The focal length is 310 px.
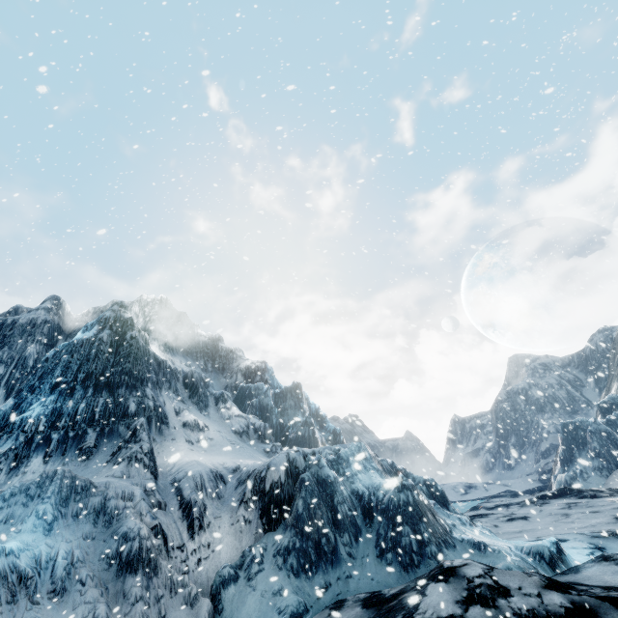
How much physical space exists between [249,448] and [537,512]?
2161 cm

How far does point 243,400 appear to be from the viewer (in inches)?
1292

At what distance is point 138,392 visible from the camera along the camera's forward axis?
2173 centimetres

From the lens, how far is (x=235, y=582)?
398 inches

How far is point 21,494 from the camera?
916 centimetres

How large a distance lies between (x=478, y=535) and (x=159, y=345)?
32898 millimetres

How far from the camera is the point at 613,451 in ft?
109

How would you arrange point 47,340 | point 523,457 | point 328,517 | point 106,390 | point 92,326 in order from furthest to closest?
1. point 523,457
2. point 47,340
3. point 92,326
4. point 106,390
5. point 328,517

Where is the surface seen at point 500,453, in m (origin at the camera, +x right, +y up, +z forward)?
(47.80, -36.00, 77.06)

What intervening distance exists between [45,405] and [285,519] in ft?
52.6

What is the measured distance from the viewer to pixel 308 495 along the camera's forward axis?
12469 mm

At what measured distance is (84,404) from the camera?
62.4ft

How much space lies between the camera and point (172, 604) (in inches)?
346

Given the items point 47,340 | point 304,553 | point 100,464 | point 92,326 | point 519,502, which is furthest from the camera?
point 47,340

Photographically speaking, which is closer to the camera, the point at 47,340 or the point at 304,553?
the point at 304,553

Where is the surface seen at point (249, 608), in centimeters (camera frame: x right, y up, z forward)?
(-176, -887, 914)

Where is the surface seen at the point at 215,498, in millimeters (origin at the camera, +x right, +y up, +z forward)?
(-4055, -8256, 13445)

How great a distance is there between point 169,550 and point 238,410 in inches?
771

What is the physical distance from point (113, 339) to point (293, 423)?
58.7 ft

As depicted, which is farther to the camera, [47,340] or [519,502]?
[47,340]

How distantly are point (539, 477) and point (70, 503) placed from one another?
68.5 m

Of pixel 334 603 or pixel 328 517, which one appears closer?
pixel 334 603

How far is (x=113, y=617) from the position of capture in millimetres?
7520
